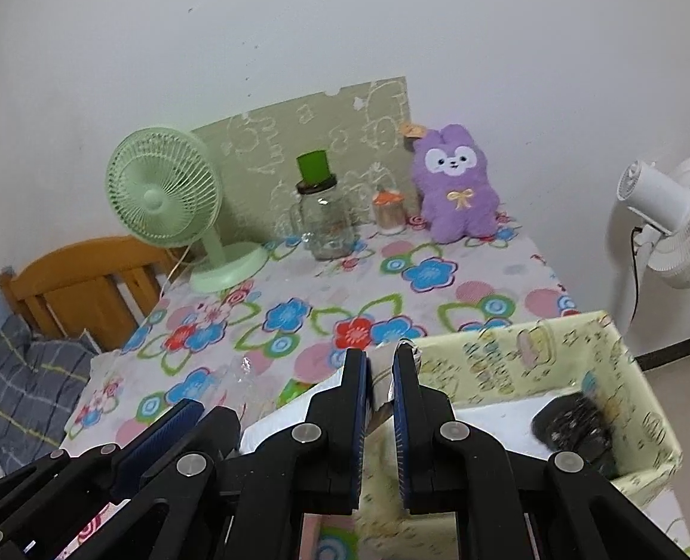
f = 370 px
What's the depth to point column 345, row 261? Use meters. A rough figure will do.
~0.65 m
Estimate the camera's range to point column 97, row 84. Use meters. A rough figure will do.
~0.64 m
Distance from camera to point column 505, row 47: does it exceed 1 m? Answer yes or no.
No
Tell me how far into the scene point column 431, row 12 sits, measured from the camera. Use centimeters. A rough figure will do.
~54 cm
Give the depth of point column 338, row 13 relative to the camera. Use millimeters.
~556 mm
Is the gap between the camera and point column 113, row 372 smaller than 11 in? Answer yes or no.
No
